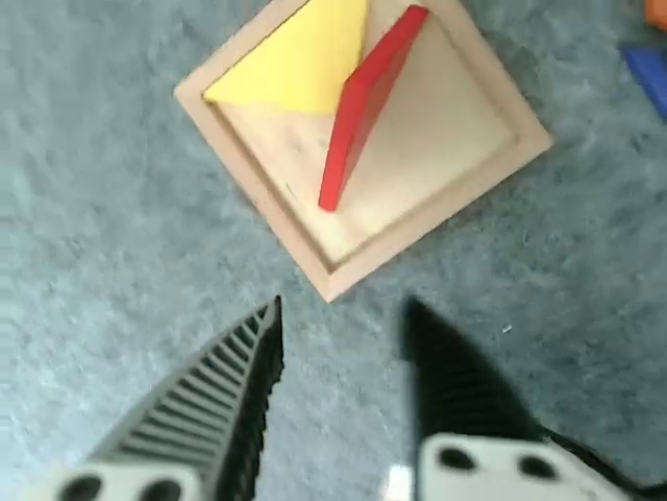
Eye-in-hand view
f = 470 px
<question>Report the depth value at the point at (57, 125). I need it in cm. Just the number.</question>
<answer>23.5</answer>
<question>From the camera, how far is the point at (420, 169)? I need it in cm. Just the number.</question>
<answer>21.4</answer>
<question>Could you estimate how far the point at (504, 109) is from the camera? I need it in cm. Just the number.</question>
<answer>20.5</answer>
